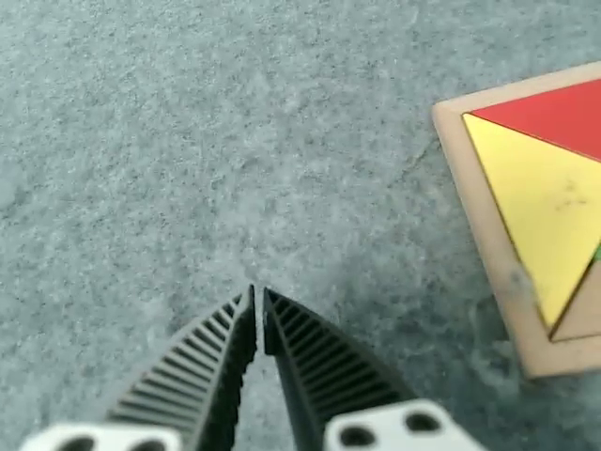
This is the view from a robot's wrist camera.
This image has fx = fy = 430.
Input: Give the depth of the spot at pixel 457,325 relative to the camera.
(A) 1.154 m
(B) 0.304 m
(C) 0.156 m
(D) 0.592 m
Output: (C) 0.156 m
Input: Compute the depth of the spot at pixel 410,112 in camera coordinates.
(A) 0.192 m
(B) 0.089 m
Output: (A) 0.192 m
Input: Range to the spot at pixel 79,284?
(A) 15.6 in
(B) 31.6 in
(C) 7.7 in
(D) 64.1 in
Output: (C) 7.7 in
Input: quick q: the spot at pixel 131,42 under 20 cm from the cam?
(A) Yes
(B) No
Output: (B) No
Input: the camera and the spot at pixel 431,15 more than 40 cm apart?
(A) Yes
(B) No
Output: (B) No
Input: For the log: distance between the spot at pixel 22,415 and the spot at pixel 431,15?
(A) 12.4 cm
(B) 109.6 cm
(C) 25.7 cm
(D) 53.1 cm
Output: (C) 25.7 cm
